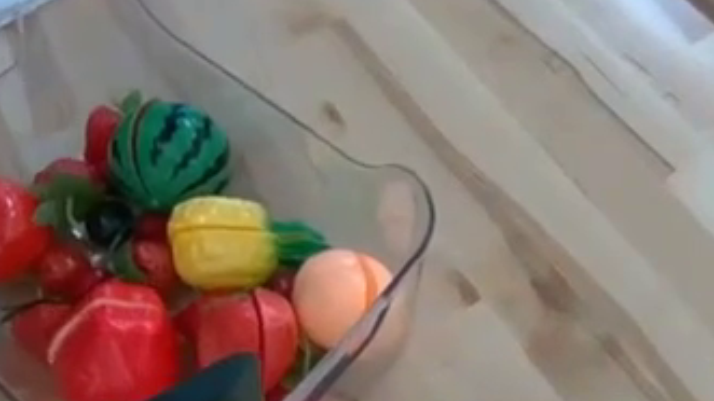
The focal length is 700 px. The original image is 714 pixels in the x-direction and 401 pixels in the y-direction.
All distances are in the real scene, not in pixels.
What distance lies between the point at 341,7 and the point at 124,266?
235mm

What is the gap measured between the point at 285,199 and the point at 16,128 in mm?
181

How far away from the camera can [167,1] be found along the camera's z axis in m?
0.520

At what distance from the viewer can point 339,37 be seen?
0.487 metres

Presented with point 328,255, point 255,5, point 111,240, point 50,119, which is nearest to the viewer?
point 328,255

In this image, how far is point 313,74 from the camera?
47.1 cm

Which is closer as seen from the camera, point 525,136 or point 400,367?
point 400,367

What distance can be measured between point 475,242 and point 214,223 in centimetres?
14.1

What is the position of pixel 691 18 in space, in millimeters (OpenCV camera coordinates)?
(229, -125, 467)

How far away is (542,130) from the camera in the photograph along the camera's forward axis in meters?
0.429

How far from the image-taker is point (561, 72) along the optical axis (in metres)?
0.452

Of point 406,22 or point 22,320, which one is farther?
point 406,22

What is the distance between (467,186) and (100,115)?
0.204 meters

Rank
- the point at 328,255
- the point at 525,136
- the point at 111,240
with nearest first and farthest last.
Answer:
1. the point at 328,255
2. the point at 111,240
3. the point at 525,136

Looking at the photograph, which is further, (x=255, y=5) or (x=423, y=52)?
(x=255, y=5)

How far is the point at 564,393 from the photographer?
1.117 ft

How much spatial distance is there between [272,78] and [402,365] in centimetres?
21.2

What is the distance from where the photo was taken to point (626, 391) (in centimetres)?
33.7

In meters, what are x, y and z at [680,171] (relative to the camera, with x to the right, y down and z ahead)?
(0.193, -0.018, 0.403)

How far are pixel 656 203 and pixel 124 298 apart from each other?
0.947 ft

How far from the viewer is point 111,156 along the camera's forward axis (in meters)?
0.383

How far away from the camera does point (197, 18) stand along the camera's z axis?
508mm

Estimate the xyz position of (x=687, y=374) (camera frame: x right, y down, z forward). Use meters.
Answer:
(0.169, 0.089, 0.338)
